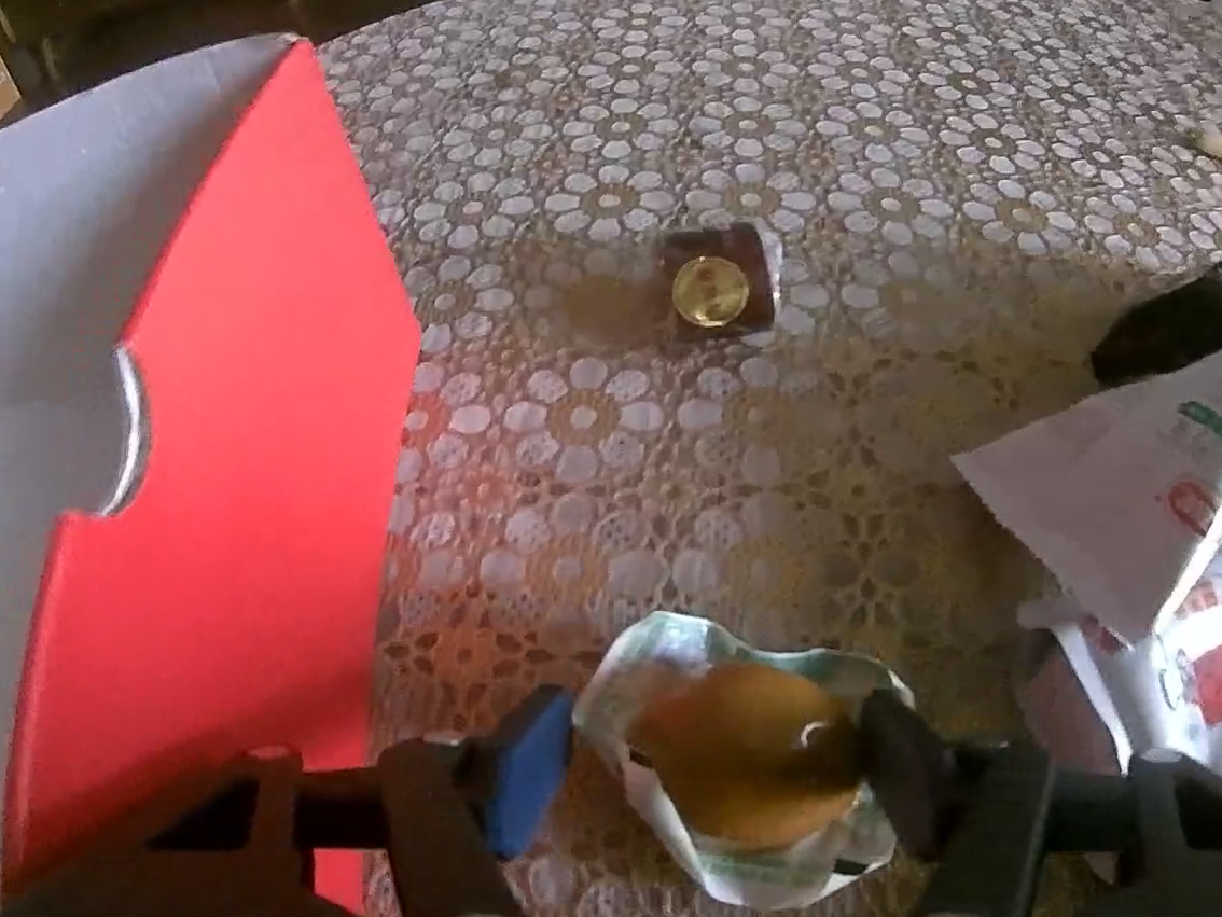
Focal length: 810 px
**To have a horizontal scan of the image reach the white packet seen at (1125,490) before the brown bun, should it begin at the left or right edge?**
right

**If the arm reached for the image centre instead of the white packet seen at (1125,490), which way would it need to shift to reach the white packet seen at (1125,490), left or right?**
right

